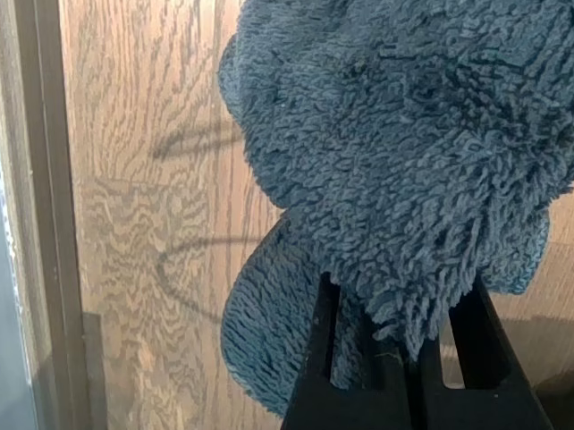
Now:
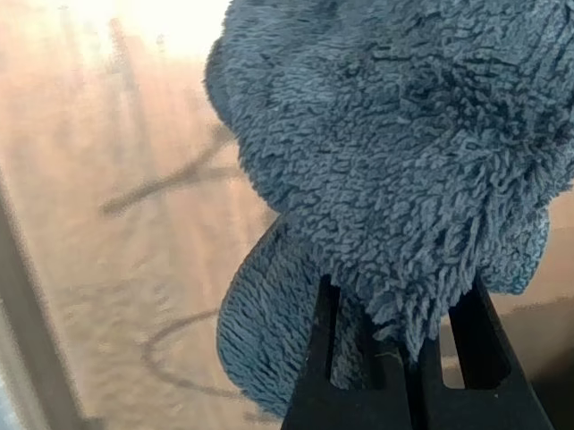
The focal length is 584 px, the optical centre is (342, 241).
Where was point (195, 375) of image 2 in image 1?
[202, 299]
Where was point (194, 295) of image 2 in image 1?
[223, 217]
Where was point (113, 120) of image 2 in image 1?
[190, 17]
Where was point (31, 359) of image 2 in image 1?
[48, 238]
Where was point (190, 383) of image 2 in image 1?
[195, 305]
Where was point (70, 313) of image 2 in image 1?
[96, 203]
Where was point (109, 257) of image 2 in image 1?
[149, 158]
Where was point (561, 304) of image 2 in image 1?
out of view
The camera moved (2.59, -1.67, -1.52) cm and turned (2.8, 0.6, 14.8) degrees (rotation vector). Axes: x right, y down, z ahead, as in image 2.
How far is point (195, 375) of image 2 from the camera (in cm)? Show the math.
Match in image 1: (202, 299)
Lens distortion: small
With the camera's turn undone = (202, 299) rotated by (-2.8, -0.6, -14.8) degrees = (218, 363)
Disparity in x = 218 - 195 = 23 px
Pixels from centre = 218 - 342 = -124 px
Depth = (focal length * move right - pixels from centre * move ahead) / disparity = (584 * 2.59 - (-124) * (-1.52)) / 23 = (1512.56 - 188.48) / 23 = 1324.08 / 23 = 57.6 cm
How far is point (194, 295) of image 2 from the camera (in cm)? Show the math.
Match in image 1: (223, 217)
Lens distortion: small
With the camera's turn undone = (223, 217) rotated by (-2.8, -0.6, -14.8) degrees = (218, 277)
Disparity in x = 218 - 194 = 24 px
Pixels from centre = 218 - 342 = -124 px
Depth = (focal length * move right - pixels from centre * move ahead) / disparity = (584 * 2.59 - (-124) * (-1.52)) / 24 = (1512.56 - 188.48) / 24 = 1324.08 / 24 = 55.2 cm
